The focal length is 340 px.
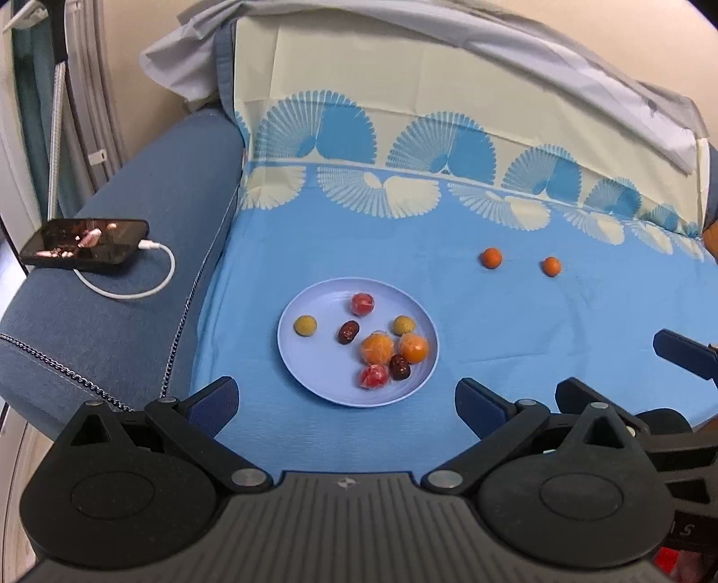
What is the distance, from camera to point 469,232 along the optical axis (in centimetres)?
62.2

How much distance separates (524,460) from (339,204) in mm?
632

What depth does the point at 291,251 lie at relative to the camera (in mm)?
543

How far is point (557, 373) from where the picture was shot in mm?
398

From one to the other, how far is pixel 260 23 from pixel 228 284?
0.558m

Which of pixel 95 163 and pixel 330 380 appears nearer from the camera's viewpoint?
pixel 330 380

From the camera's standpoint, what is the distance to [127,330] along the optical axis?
0.260 m

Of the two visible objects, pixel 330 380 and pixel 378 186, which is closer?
pixel 330 380

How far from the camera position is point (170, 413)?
0.084m

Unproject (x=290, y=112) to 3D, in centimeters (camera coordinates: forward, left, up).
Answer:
(61.0, 12.3, 39.0)

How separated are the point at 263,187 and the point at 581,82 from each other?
83.7cm

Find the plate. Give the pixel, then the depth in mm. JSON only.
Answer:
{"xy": [313, 385], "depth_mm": 369}

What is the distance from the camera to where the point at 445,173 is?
0.724m

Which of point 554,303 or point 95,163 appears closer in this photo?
point 554,303

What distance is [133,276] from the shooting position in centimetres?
27.7

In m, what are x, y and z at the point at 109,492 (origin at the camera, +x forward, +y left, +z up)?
(0.045, 0.047, -0.038)

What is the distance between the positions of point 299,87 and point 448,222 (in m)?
0.421

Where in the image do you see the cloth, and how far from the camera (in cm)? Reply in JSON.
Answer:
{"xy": [515, 323], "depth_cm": 46.7}

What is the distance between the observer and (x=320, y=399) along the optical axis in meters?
0.362
